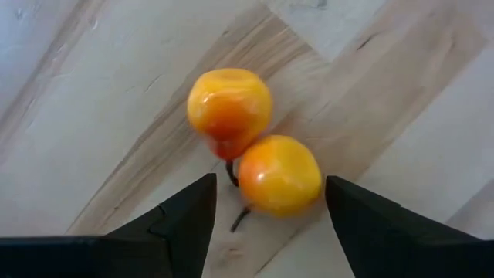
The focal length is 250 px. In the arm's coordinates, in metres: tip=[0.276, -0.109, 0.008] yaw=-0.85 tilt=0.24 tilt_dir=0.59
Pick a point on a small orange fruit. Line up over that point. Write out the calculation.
Small orange fruit: at (279, 171)
Spot straight below the gripper: (272, 185)
Offset right in the picture ~ -0.001 m
Offset up in the picture ~ 0.011 m
Picture right, in the arm's axes = (cos(yaw), sin(yaw)) = (cos(-0.85), sin(-0.85)) = (0.660, -0.751)
Picture up, in the arm's axes = (-sin(yaw), cos(yaw)) = (0.751, 0.660)
Move = offset right * picture right + offset up * picture up = -0.001 * (0.660, -0.751) + 0.011 * (0.751, 0.660) = (0.008, 0.008) m
Target = tip + move = (0.276, -0.109) + (0.008, 0.008) = (0.284, -0.101) m
Distance to move = sqrt(0.008**2 + 0.008**2) = 0.011 m
Lined up already (within 0.02 m)? 0.011 < 0.02, so yes
